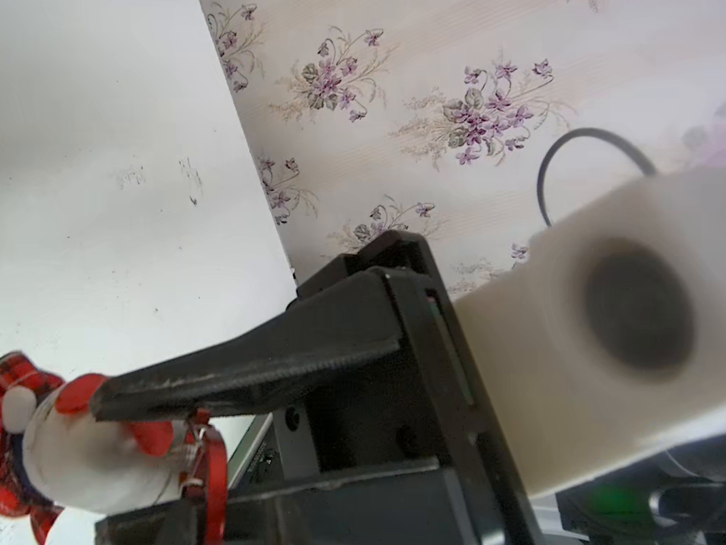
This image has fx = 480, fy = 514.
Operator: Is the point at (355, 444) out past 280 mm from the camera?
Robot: No
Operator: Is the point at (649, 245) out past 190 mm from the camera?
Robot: No
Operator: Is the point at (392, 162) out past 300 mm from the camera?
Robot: Yes
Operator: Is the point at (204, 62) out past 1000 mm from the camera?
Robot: No
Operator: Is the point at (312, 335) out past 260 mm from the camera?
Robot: No
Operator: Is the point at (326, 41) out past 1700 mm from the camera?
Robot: No
